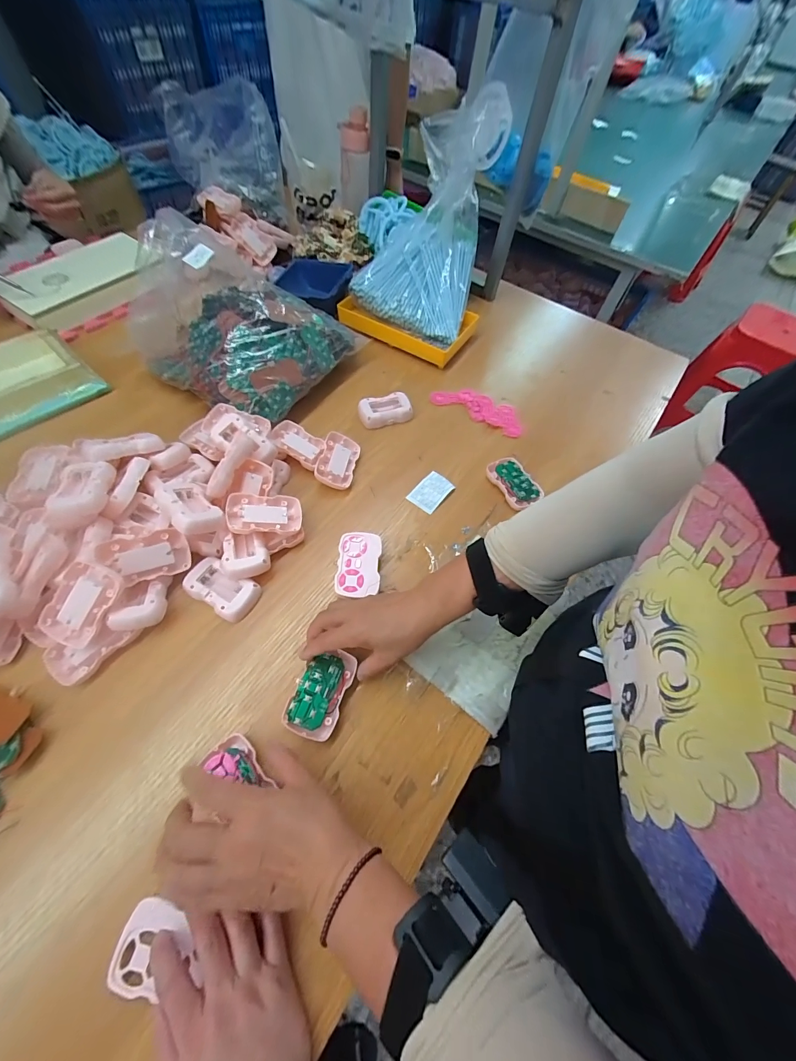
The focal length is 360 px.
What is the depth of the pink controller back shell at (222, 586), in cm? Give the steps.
Opposite edges: (192, 568), (252, 609)
Real span ≈ 9.1 cm
Span in pixels = √((252 − 192)² + (609 − 568)²) = 73 px
Depth = focal length × real span / span in pixels = 360 × 9.1 / 73 = 44.9 cm
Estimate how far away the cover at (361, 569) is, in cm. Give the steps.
Opposite edges: (357, 532), (357, 598)
Real span ≈ 8.7 cm
Span in pixels = 598 − 532 = 66 px
Depth = focal length × real span / span in pixels = 360 × 8.7 / 66 = 47.5 cm
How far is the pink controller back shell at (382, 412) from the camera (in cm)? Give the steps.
Opposite edges: (358, 415), (411, 404)
Real span ≈ 9.5 cm
Span in pixels = √((411 − 358)² + (415 − 404)²) = 54 px
Depth = focal length × real span / span in pixels = 360 × 9.5 / 54 = 63.3 cm
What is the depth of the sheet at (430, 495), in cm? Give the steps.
Opposite edges: (444, 476), (416, 507)
Real span ≈ 6.4 cm
Span in pixels = √((444 − 416)² + (507 − 476)²) = 42 px
Depth = focal length × real span / span in pixels = 360 × 6.4 / 42 = 54.9 cm
